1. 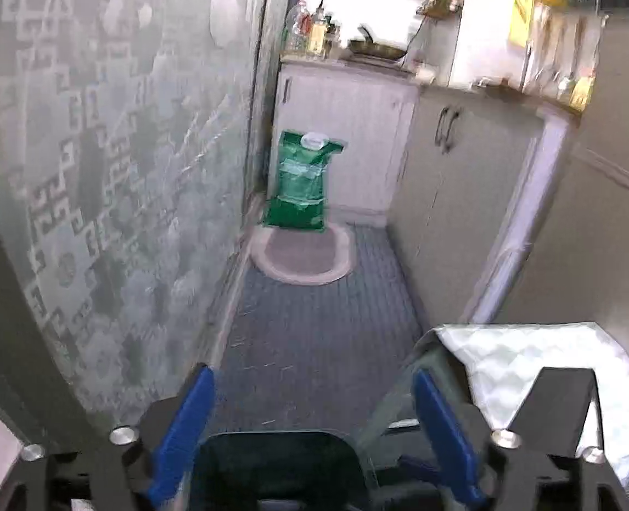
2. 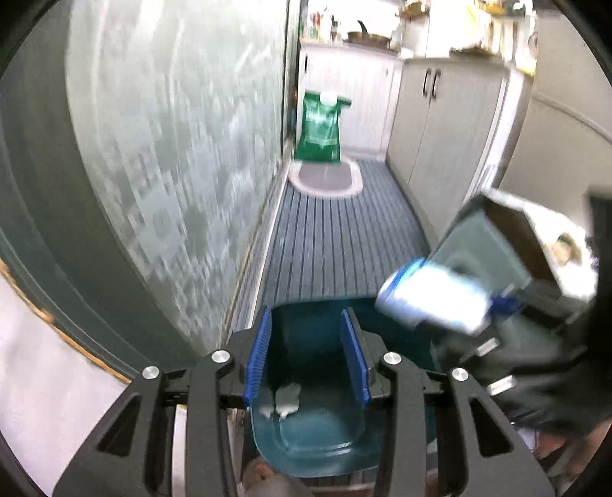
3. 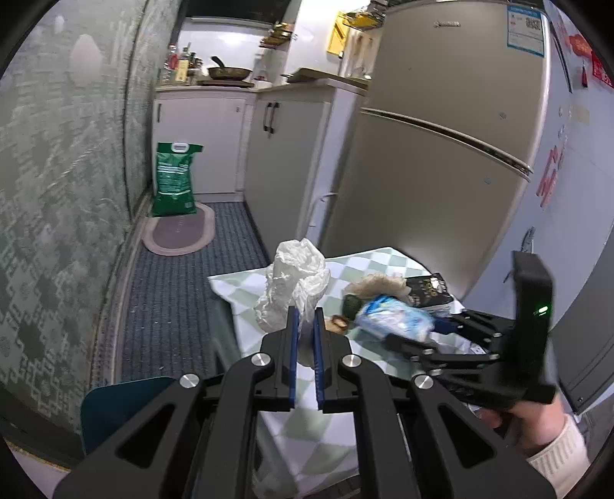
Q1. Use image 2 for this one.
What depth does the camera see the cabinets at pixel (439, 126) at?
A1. roughly 70.3 cm

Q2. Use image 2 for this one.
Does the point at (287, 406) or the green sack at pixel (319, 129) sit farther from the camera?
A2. the green sack at pixel (319, 129)

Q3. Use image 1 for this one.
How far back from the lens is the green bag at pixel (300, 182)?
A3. roughly 140.7 cm

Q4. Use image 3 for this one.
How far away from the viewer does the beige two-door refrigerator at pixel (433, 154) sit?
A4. roughly 31.7 cm

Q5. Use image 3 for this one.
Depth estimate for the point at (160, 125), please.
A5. roughly 98.2 cm

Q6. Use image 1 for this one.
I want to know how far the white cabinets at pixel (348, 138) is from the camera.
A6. roughly 141.6 cm

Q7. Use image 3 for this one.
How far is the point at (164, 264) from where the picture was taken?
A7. roughly 87.6 cm

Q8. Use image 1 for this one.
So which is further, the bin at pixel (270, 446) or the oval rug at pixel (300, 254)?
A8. the oval rug

